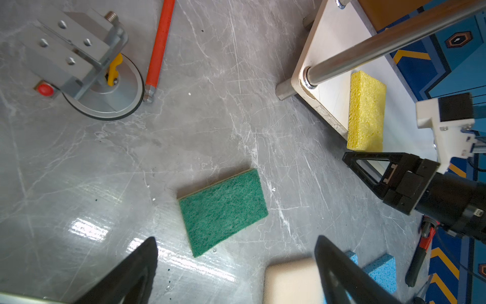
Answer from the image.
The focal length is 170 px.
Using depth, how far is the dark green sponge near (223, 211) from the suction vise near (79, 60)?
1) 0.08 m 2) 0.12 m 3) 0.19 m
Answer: 3) 0.19 m
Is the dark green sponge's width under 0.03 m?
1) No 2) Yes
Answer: 1) No
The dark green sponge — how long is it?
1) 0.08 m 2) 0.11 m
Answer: 2) 0.11 m
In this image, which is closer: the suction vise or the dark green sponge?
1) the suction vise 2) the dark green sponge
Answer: 1) the suction vise
